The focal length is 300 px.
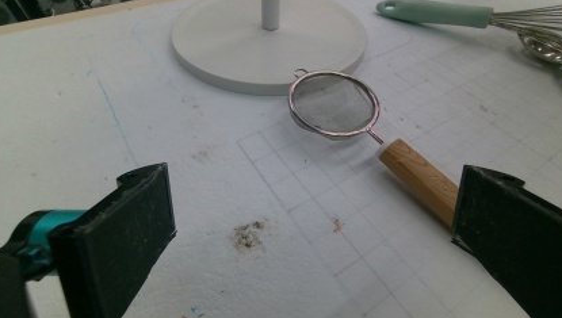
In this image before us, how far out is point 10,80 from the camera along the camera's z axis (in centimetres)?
26.4

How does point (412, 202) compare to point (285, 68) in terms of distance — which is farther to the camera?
point (285, 68)

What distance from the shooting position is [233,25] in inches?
12.59

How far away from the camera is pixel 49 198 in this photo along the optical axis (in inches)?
7.48

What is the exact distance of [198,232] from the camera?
0.18m

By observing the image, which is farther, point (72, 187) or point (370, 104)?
point (370, 104)

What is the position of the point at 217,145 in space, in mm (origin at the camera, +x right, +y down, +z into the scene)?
(-48, -10, 223)

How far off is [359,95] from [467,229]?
0.17 metres

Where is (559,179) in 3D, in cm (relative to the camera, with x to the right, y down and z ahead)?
(20.5, 1.5, 21.3)

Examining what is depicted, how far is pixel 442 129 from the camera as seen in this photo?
0.796 ft

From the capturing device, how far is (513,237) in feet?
0.23

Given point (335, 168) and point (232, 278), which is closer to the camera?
point (232, 278)

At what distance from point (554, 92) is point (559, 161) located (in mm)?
100

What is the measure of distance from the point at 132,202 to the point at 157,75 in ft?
0.78

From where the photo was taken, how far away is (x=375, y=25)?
13.93 inches

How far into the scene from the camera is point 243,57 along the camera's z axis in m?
0.28

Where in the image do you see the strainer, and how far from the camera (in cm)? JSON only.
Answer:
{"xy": [333, 104], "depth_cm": 25.7}

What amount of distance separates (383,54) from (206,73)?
186 mm
